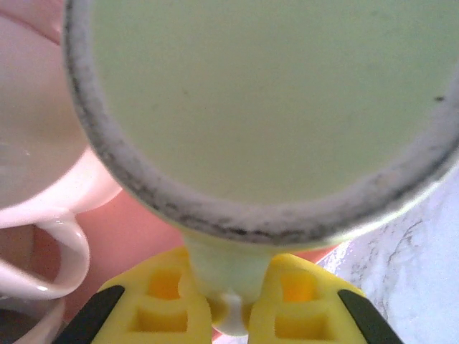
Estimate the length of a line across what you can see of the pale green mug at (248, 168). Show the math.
Actual size: about 5.5 cm
Edges: (107, 168), (451, 168)
Apparent size = 451 - 107 = 344 px
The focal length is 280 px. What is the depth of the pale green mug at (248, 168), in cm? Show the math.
Depth = focal length * actual size / apparent size = 280 * 5.5 / 344 = 4.5 cm
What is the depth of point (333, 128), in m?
0.046
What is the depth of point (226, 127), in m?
0.047
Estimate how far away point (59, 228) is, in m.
0.132
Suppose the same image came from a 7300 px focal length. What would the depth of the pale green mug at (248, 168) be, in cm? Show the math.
Depth = focal length * actual size / apparent size = 7300 * 5.5 / 344 = 116.7 cm
